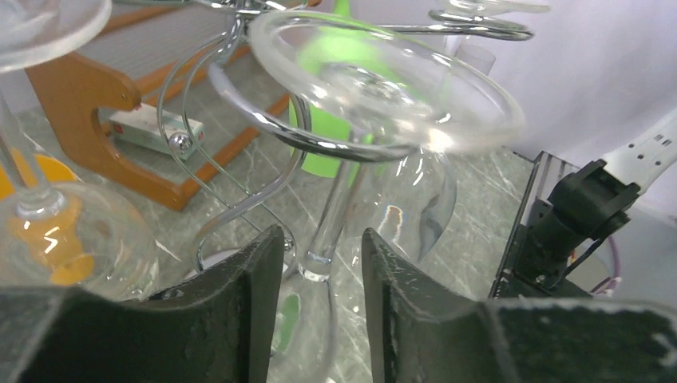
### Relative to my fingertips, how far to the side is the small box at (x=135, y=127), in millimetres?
272 mm to the left

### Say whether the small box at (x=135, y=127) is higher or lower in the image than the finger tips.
higher

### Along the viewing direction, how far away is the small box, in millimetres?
466 mm

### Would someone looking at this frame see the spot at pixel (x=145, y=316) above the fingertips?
no

